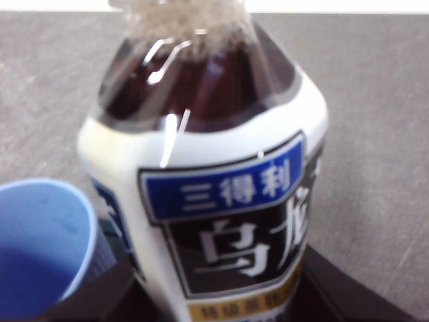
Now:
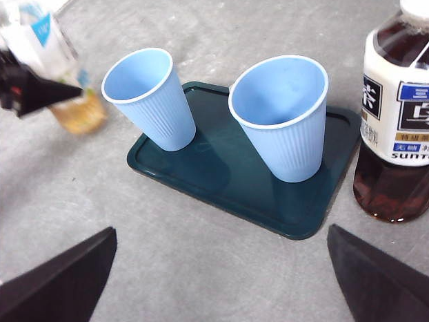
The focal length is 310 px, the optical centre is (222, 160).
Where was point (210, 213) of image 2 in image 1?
out of view
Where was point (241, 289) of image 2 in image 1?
out of view
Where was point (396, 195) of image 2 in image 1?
out of view
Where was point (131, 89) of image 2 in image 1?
out of view
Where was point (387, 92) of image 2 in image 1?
moved
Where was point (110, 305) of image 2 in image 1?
out of view
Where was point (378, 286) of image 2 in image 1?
on the gripper
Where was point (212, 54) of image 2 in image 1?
[0, 146]
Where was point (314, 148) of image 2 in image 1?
out of view
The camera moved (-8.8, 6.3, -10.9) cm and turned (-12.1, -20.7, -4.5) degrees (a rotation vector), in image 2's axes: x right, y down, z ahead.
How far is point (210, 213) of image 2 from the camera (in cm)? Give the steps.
Same point in image 1: out of view, so can't triangulate
Depth by eye: about 34.3 cm
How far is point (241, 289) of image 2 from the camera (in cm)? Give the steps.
Same point in image 1: out of view, so can't triangulate
Depth by eye: about 28.9 cm
